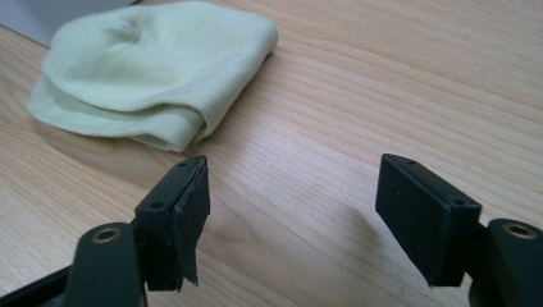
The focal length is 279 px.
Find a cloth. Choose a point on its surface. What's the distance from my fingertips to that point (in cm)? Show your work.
Where the fingertips would meet: pixel (293, 169), depth ~ 11.2 cm
Cloth: pixel (147, 70), depth ~ 13.2 cm
Forward = object depth - fingertip depth = 13.2 - 11.2 = 2.0 cm
Right of the fingertips ~ -6.8 cm
Down from the fingertips ~ -4.6 cm
Total distance = sqrt(forward**2 + right**2 + down**2) = sqrt(2.0**2 + (-6.8)**2 + (-4.6)**2) = 8.4 cm
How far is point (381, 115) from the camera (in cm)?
14.2
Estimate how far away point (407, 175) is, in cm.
7.7
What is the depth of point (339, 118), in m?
0.14
